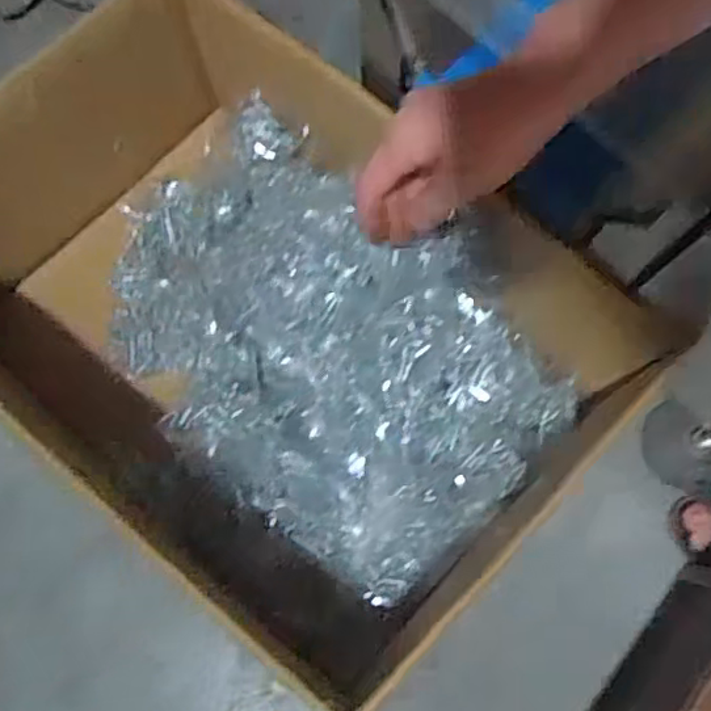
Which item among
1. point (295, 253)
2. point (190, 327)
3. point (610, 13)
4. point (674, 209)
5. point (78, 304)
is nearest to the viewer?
point (610, 13)

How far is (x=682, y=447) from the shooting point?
2.458 ft

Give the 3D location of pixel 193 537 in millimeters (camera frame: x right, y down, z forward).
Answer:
(-141, 160, 677)

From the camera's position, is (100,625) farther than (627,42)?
Yes

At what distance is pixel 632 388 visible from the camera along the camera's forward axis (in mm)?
652

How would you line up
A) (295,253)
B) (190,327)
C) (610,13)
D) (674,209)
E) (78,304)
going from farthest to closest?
(78,304), (190,327), (295,253), (674,209), (610,13)

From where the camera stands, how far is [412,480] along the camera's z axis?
26.38 inches

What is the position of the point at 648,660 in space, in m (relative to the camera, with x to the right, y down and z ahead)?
(0.277, 0.287, 0.703)

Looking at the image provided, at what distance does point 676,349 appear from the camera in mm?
570

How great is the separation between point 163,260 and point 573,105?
0.51 metres

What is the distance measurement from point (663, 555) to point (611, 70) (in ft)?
1.81

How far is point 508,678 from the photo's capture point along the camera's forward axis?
758 millimetres

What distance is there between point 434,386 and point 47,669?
1.601 feet

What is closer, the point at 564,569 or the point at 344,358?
the point at 344,358

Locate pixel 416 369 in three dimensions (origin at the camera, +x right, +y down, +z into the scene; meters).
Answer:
(0.053, 0.012, 0.645)

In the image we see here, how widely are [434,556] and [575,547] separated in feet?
0.58

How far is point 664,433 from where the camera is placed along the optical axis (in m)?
0.75

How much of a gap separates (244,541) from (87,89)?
16.84 inches

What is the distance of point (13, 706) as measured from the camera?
0.75 metres

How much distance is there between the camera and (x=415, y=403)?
2.113 feet

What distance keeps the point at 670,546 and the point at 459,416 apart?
0.28m

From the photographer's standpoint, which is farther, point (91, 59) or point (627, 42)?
point (91, 59)

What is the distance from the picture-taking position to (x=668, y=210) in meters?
0.46
